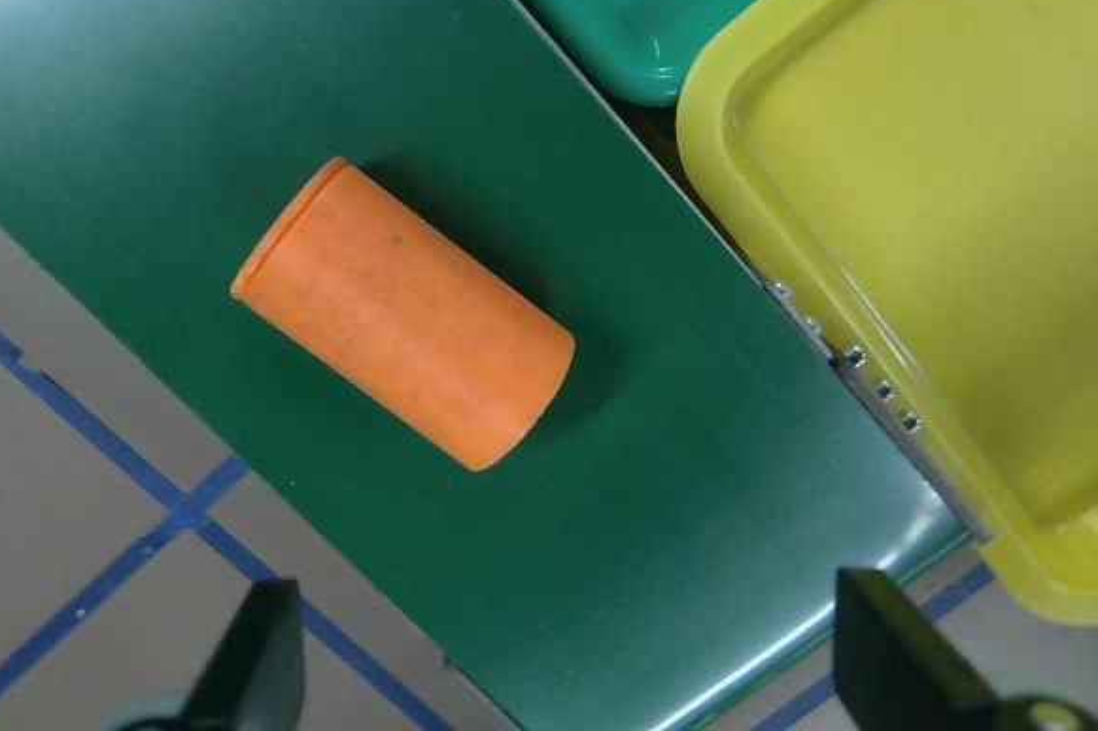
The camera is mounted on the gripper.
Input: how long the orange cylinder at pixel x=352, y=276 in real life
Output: Roughly 8.2 centimetres.
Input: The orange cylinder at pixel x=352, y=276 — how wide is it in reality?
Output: Around 4.4 centimetres, I'd say.
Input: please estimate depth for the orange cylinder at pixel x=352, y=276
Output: Approximately 21.7 centimetres.
